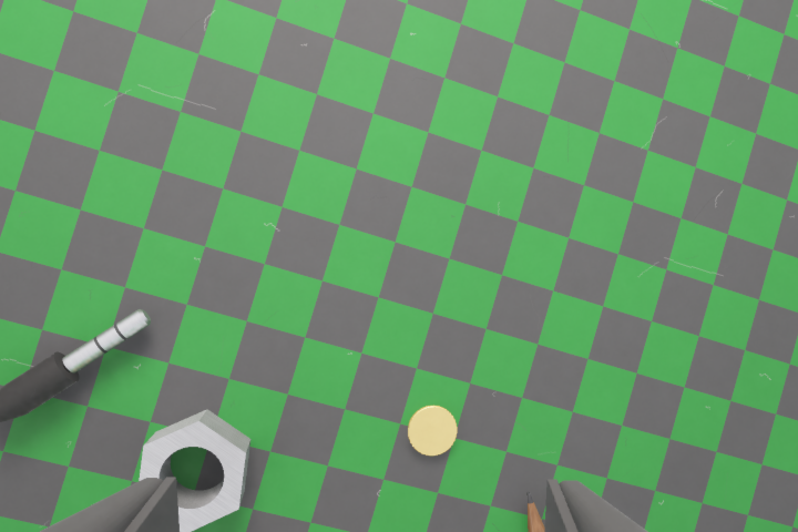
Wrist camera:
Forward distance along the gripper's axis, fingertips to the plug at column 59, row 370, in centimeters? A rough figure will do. 9 cm.
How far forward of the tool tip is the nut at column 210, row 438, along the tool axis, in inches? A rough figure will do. 4 in.
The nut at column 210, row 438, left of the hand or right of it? Left.
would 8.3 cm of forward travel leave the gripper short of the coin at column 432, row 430 Yes.
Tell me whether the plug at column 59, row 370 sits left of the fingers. Yes.
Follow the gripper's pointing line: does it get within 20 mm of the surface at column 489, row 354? No.
